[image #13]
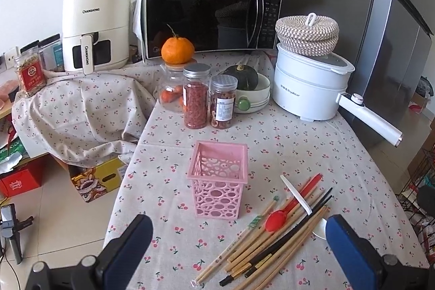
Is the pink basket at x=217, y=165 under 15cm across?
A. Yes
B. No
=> A
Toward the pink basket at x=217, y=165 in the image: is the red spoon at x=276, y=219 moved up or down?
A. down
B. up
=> B
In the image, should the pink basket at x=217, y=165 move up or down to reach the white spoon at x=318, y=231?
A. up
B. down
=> B
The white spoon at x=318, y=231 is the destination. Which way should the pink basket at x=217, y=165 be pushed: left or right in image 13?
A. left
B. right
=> B
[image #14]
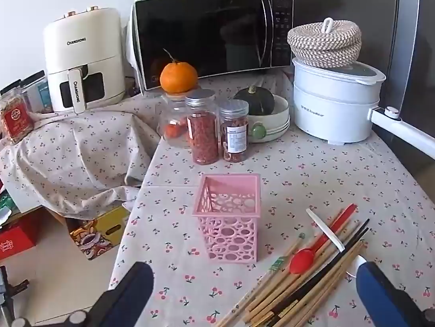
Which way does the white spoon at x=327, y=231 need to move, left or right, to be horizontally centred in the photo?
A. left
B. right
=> A
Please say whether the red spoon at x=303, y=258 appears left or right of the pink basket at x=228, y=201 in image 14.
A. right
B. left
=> A
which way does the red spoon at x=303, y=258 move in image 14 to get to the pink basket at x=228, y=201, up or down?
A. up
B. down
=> A
